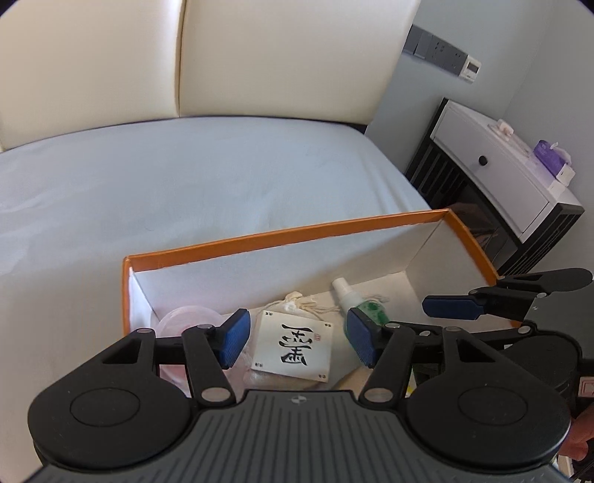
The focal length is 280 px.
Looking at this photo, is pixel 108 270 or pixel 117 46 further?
pixel 117 46

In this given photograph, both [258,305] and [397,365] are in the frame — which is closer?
[397,365]

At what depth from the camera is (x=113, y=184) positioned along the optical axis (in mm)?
345

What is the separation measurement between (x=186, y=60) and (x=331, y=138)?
1.105ft

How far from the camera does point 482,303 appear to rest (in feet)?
0.53

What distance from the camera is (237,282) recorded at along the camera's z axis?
224 millimetres

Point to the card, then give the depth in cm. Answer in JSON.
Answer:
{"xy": [293, 343], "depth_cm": 23.1}

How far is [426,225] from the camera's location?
265 mm

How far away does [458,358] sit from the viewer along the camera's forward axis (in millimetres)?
69

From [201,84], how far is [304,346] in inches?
19.49

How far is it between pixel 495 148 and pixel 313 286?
0.64m

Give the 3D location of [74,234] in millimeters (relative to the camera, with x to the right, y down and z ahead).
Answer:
(-295, -18, 277)

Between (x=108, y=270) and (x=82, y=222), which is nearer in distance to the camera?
(x=108, y=270)

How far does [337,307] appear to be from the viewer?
0.29m

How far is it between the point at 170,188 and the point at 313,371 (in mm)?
307

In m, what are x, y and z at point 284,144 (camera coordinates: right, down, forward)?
(-0.028, -0.194, 0.490)

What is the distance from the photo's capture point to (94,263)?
262mm

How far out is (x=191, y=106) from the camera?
18.82 inches
